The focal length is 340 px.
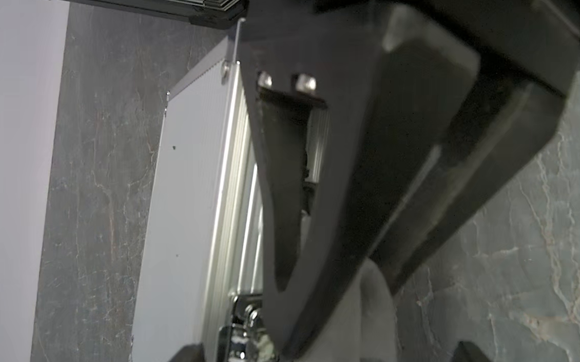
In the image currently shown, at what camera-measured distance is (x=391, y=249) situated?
3.15 inches

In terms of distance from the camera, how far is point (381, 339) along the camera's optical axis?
0.09 metres

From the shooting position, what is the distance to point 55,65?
22.45 inches

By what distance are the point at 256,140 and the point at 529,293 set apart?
7.13 inches

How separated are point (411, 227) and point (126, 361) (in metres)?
0.42

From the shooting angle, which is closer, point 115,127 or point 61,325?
point 115,127

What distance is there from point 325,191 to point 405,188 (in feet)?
0.05

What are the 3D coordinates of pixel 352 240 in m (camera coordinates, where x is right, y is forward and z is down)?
(0.013, 0.068, 0.011)

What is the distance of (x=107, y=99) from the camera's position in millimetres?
470

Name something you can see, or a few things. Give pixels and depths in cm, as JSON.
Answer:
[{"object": "chrome latch", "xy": [244, 344], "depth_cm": 10.9}]

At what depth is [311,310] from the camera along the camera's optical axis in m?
0.08

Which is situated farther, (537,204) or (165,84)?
(165,84)

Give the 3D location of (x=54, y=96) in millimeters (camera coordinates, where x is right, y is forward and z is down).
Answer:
(-360, 565, -124)

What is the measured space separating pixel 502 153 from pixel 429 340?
182 mm

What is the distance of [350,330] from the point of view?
0.276ft

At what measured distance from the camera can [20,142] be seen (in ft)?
1.81

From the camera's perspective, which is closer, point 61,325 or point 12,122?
point 61,325

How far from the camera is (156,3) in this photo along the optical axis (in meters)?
0.27
